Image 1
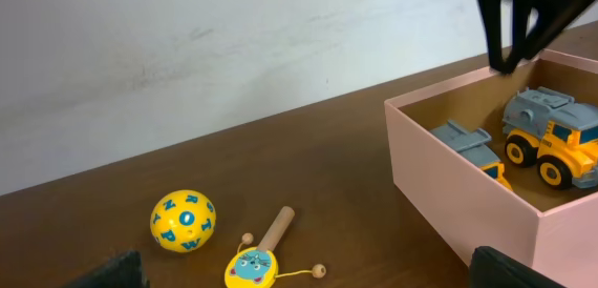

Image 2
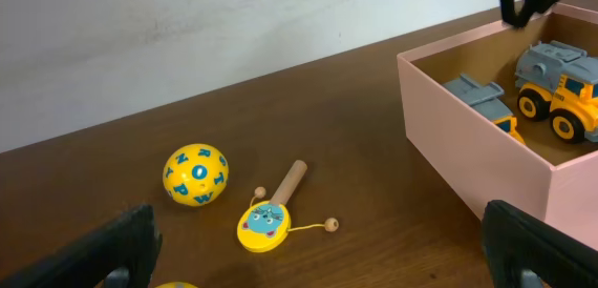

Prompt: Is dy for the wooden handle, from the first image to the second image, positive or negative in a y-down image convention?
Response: negative

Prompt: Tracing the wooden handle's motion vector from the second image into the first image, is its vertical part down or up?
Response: down

